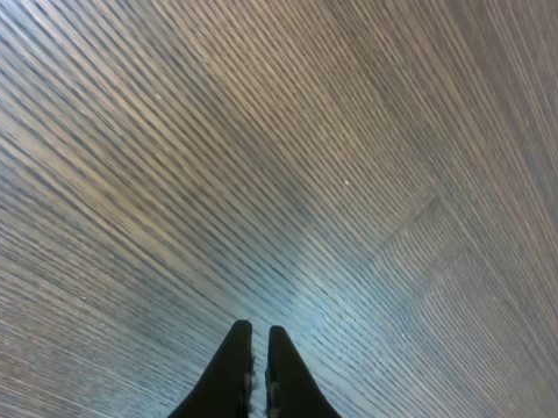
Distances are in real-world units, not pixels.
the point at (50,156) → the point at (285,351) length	8.1 centimetres.
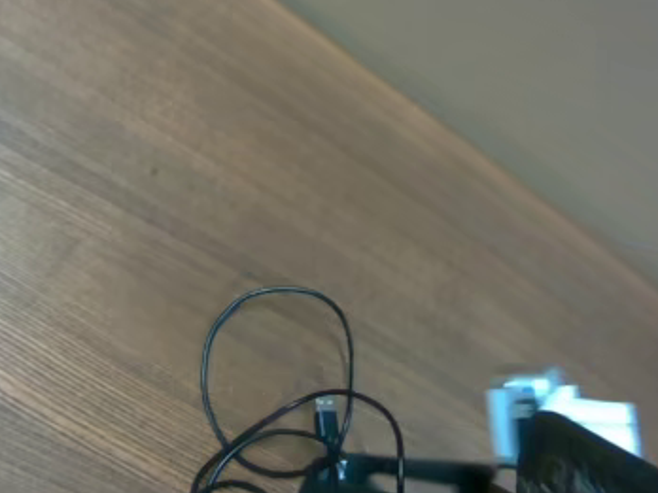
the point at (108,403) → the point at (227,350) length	8.1 centimetres.
